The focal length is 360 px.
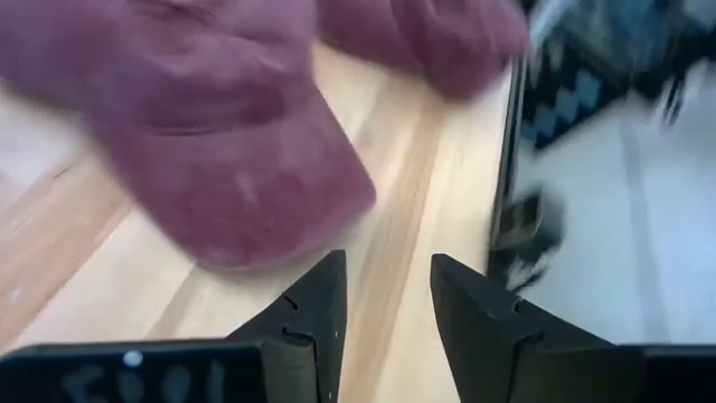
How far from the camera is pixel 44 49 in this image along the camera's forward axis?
0.624 feet

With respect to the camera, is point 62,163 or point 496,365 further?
point 62,163

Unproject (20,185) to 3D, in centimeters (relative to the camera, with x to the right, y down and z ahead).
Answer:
(-18.5, -1.1, 19.5)

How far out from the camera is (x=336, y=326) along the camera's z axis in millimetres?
78

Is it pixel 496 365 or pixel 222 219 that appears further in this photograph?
pixel 222 219

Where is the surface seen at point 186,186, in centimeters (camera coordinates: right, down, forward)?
(-10.4, -1.1, 21.5)

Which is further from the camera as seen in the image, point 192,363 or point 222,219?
point 222,219

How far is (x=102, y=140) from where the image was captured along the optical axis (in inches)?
8.38

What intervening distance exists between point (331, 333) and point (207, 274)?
174 mm

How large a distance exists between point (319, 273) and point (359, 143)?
25.3 cm

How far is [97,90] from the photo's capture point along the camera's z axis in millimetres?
199

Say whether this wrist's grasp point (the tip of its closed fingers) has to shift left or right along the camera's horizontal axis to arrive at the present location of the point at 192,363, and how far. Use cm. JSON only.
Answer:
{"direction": "left", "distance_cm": 2.6}

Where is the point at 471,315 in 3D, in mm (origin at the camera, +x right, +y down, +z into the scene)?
(24, 24, 78)

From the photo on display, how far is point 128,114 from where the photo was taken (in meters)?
0.20

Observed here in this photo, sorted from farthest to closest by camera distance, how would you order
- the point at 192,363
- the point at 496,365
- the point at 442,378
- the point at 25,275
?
the point at 442,378 → the point at 25,275 → the point at 496,365 → the point at 192,363

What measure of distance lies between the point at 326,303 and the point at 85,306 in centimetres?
18.1

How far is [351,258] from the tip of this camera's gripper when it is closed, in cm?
16.8

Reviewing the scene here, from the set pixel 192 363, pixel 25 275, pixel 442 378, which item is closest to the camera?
pixel 192 363

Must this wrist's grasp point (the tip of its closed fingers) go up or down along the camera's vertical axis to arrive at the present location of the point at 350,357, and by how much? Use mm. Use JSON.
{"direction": "down", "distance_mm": 83}

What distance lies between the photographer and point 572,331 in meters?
0.06

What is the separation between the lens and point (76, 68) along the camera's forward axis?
19.5 cm

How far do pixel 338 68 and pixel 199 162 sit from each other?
19.5cm

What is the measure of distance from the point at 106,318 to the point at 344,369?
0.459 ft

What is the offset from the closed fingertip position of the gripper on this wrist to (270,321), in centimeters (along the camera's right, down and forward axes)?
(-2.6, 0.2, -4.5)

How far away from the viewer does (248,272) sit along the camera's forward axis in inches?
9.18

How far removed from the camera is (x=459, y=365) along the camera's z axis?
85 millimetres

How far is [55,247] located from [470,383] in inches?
8.58
